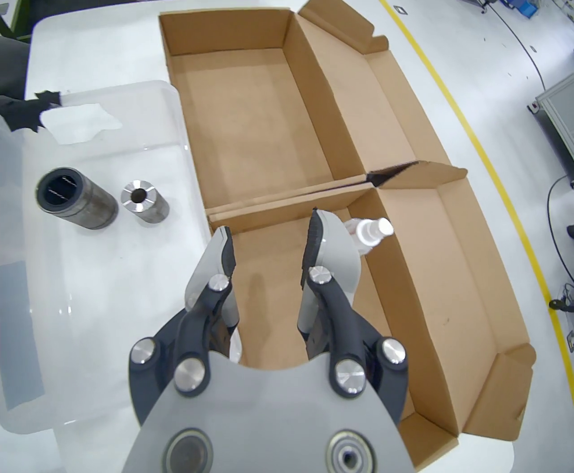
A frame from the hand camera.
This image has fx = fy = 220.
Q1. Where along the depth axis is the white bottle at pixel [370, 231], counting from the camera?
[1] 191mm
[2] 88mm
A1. [1] 191mm

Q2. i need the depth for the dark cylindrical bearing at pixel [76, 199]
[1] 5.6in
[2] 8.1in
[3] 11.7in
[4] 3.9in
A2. [2] 8.1in

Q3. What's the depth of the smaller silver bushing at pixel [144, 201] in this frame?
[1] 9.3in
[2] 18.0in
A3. [1] 9.3in

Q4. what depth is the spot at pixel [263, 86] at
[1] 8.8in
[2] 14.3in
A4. [2] 14.3in

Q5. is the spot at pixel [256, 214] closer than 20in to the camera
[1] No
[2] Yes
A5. [2] Yes

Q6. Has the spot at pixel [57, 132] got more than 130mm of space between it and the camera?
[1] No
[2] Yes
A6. [2] Yes

